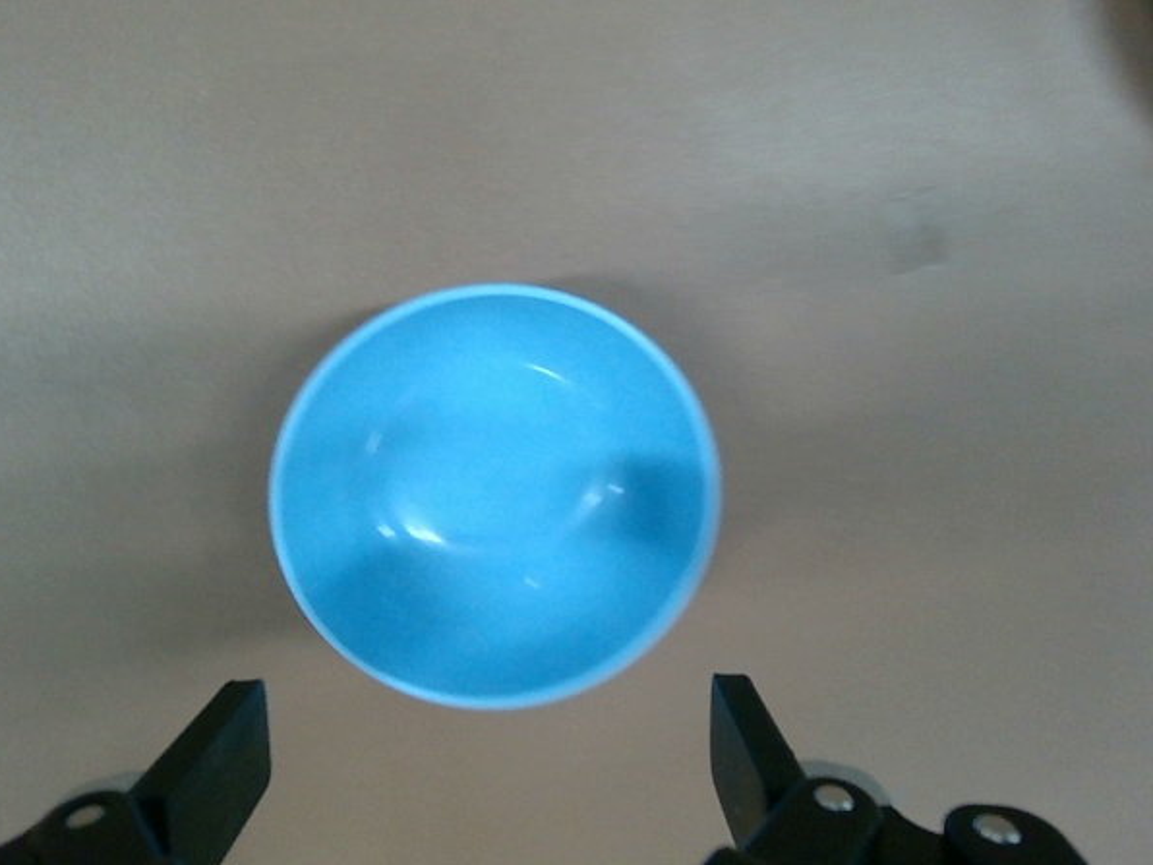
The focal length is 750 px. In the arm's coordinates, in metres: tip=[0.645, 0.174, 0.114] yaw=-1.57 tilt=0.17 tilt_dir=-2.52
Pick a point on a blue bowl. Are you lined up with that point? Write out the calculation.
Blue bowl: at (492, 502)
Going straight down, the gripper lands at: (480, 515)
Error right in the picture: about 0.004 m
Error up in the picture: about 0.004 m
Picture right, in the arm's axes = (cos(yaw), sin(yaw)) = (cos(-1.57), sin(-1.57)) = (0.001, -1.000)
Picture up, in the arm's axes = (-sin(yaw), cos(yaw)) = (1.000, 0.001)
Move = error right * picture right + error up * picture up = 0.004 * (0.001, -1.000) + 0.004 * (1.000, 0.001) = (0.004, -0.004) m
Goal = tip + move = (0.645, 0.174) + (0.004, -0.004) = (0.649, 0.170) m
Length of the move = sqrt(0.004^2 + (-0.004)^2) = 0.006 m
Lined up (within 0.02 m)? 0.006 < 0.02, so yes
